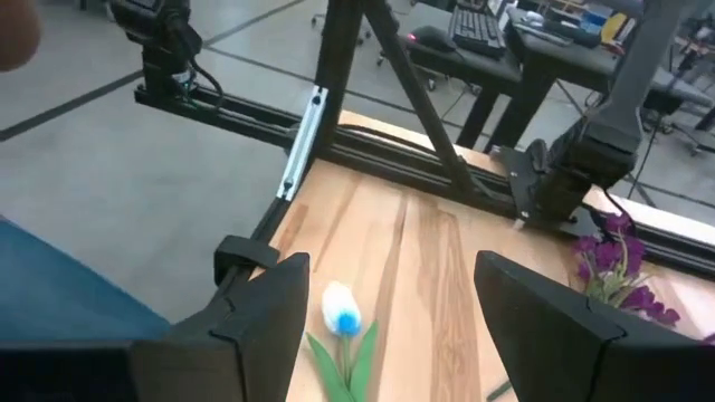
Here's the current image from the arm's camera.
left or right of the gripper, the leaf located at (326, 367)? Left.
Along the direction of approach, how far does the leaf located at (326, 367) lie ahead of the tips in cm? 14 cm.
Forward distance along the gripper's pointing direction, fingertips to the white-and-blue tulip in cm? 17 cm.
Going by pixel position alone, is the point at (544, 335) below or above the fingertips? Below.
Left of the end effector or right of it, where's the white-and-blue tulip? Left.
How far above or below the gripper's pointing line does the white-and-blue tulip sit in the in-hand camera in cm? Down by 15 cm.
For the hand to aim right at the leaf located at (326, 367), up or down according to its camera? Down.
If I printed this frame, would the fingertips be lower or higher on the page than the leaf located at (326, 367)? Higher.
